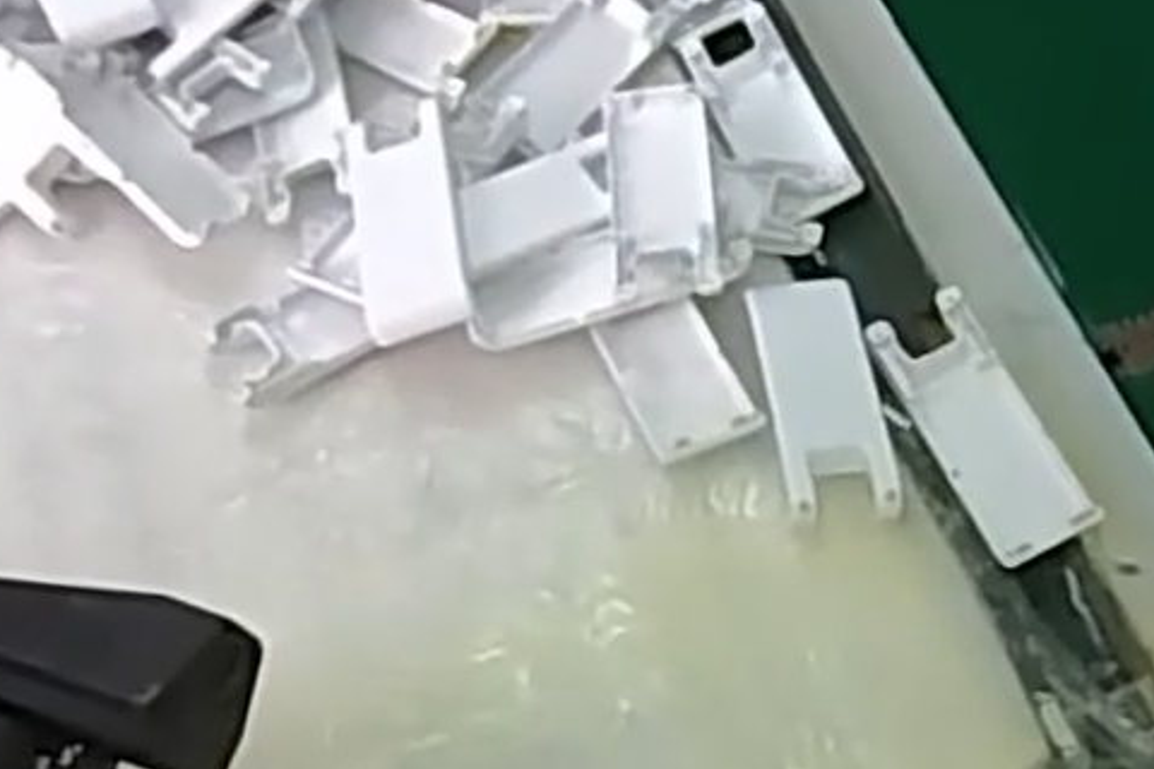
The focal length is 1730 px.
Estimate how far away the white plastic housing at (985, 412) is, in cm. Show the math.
Opposite edges: (884, 323), (1033, 562)
Real size ≈ 10.1 cm
Apparent size = sqrt((1033 - 884)^2 + (562 - 323)^2) = 282 px
Distance = focal length * real size / apparent size = 1730 * 10.1 / 282 = 62.0 cm
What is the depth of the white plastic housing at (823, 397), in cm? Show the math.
Opposite edges: (829, 277), (884, 515)
Real size ≈ 8.7 cm
Apparent size = sqrt((884 - 829)^2 + (515 - 277)^2) = 244 px
Distance = focal length * real size / apparent size = 1730 * 8.7 / 244 = 61.7 cm
